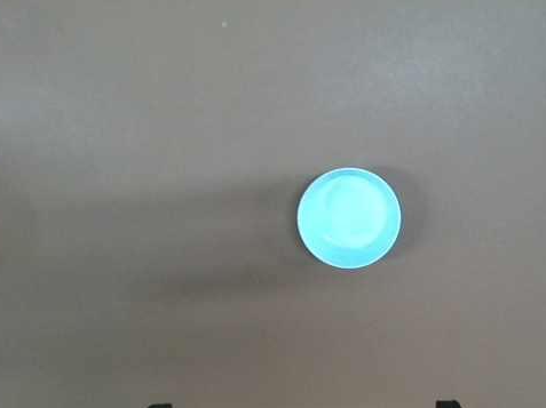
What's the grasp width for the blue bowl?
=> Around 12.0 cm, I'd say.
